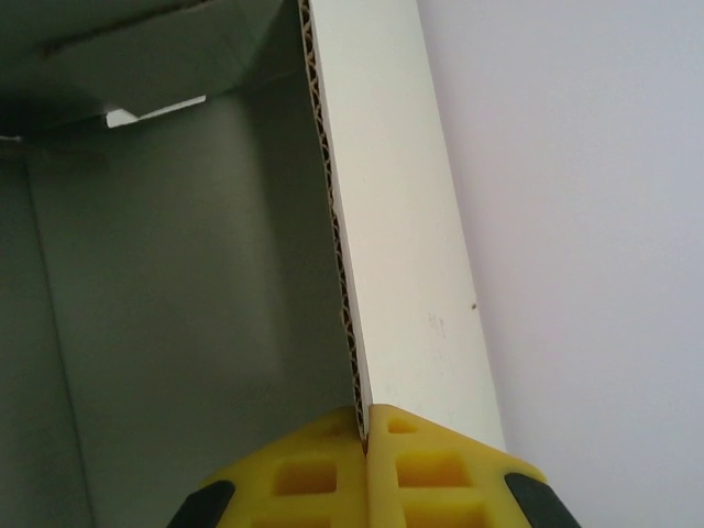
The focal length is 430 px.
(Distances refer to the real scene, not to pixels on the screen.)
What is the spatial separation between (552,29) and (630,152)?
0.144m

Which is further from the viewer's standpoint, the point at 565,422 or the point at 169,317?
the point at 565,422

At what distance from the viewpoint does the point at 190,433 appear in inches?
4.40

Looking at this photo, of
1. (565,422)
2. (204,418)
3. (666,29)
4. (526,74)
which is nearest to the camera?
(204,418)

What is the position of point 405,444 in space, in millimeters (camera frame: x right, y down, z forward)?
(9, 31, 73)

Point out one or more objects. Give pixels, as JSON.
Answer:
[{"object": "box wall", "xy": [402, 220]}]

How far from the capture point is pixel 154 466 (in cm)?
11.2

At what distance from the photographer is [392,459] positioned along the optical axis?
0.068 m

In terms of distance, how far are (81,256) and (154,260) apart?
0.064ft

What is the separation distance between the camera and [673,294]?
42.8 cm

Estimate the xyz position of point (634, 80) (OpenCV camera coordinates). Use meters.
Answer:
(0.263, -0.172, 0.400)

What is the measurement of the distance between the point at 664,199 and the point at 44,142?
1.597 feet

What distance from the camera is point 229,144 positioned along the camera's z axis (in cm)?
11.4

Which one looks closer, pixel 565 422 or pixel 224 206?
pixel 224 206

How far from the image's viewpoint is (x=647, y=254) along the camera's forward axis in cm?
43.1

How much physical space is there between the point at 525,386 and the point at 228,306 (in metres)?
0.505

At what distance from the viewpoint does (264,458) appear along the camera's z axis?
0.236ft

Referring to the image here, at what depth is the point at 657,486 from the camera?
0.484 m
